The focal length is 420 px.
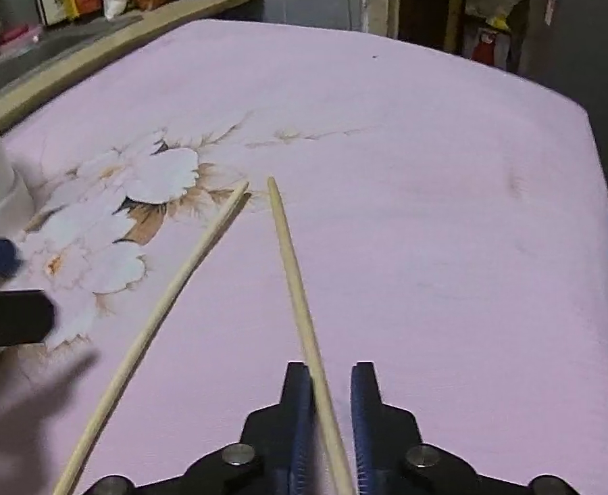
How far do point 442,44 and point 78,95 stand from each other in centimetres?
141.2

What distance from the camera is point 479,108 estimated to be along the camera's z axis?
0.276 meters

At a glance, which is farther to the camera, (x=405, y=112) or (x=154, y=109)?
(x=154, y=109)

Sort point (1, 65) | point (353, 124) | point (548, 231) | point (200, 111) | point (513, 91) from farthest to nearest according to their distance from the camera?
point (1, 65), point (513, 91), point (200, 111), point (353, 124), point (548, 231)

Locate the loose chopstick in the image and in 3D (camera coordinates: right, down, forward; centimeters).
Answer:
(164,310), at (-5.7, 2.5, 16.2)

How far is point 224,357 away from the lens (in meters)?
0.146

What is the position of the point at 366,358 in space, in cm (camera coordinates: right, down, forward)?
(2.2, 3.9, 14.1)

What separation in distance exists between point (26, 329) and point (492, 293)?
17.8cm

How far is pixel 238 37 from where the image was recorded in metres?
0.402

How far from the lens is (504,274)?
0.537 feet

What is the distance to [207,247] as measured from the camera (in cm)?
18.9

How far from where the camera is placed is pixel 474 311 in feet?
0.499

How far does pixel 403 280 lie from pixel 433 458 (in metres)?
0.096

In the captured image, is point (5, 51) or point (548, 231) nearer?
point (548, 231)

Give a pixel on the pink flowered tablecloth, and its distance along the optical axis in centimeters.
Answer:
(432, 223), 18.9 centimeters

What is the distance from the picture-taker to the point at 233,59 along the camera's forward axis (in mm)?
354

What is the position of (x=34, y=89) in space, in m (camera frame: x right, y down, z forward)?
(-0.326, -0.193, 0.399)

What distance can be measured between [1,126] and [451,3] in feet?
5.174

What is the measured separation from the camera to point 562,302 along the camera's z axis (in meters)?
0.150
